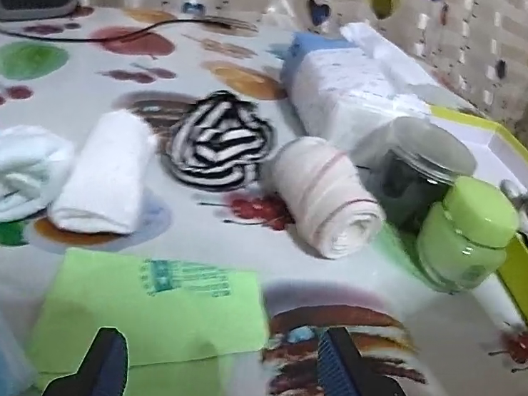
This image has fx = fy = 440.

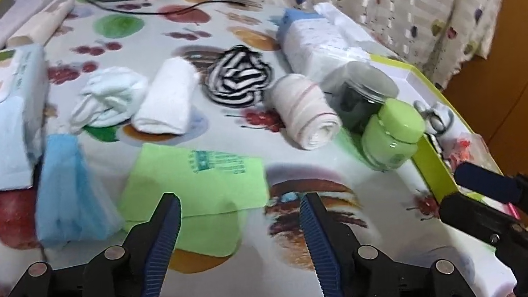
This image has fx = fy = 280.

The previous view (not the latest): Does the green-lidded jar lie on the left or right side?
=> right
